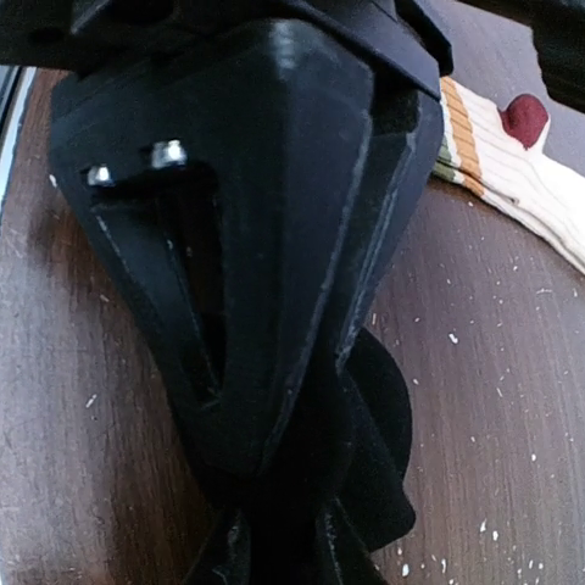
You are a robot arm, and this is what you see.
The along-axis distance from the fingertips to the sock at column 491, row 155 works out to 144 mm.
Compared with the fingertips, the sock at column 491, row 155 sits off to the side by 114 mm right.
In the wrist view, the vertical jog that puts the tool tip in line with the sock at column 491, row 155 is 76 mm up.
